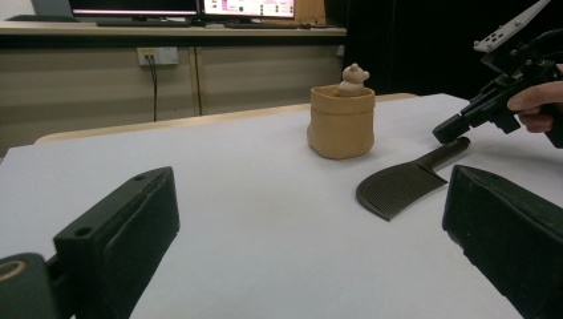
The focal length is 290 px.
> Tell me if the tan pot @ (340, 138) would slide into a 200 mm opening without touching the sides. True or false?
True.
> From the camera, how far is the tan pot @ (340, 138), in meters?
Maybe 0.341 m.
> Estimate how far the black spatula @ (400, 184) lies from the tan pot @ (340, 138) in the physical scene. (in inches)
About 3.3 in.
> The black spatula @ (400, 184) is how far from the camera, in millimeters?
298 mm.
